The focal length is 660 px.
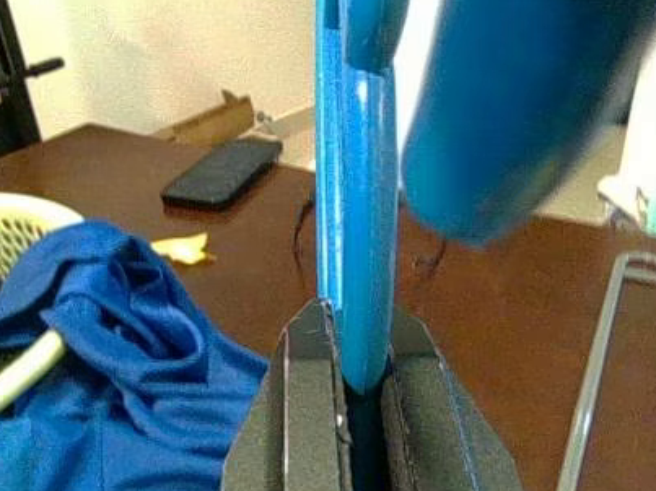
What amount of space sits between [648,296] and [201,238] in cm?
34.7

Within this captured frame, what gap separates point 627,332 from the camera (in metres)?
0.42

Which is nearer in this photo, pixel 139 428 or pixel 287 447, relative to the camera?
pixel 287 447

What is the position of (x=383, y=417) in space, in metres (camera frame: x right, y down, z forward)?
(0.006, 0.021, 0.079)

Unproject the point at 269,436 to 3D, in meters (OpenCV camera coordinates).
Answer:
(-0.007, 0.022, 0.074)

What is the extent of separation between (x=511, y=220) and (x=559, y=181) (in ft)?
0.04

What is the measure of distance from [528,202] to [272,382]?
4.6 centimetres

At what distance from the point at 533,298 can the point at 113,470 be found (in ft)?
1.03

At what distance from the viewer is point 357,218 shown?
7.4cm

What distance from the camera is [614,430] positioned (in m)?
0.35

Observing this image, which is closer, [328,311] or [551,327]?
[328,311]

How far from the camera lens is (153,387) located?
0.950 ft

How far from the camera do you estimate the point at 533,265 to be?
1.643 ft

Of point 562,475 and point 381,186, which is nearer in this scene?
point 381,186

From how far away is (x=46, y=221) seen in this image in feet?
1.36

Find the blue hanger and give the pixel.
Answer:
[355, 176]

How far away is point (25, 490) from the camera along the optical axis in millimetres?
247

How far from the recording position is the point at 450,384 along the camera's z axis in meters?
0.08
